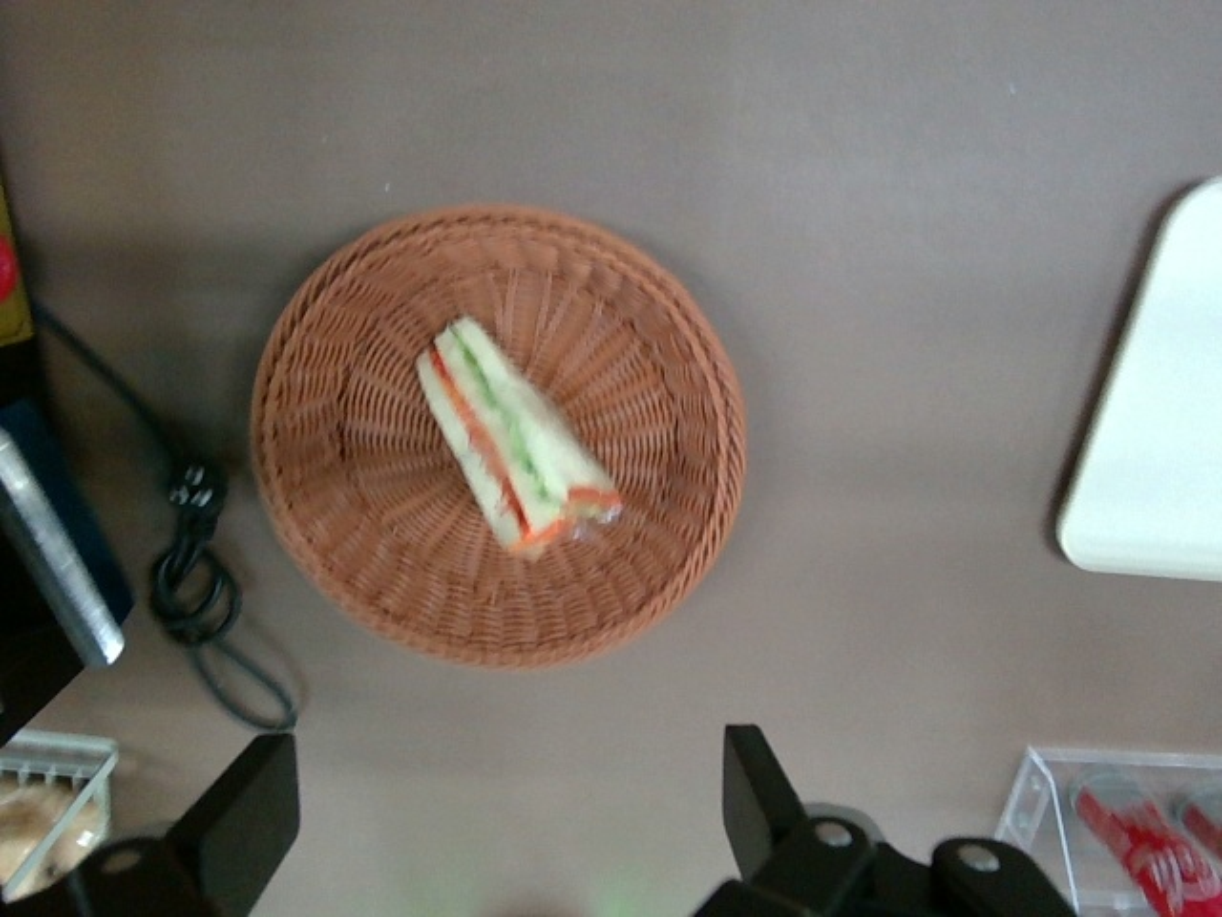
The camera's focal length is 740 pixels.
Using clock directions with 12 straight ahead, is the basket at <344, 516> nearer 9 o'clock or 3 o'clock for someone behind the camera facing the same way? 9 o'clock.
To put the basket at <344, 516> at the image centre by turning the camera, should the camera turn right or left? Left.
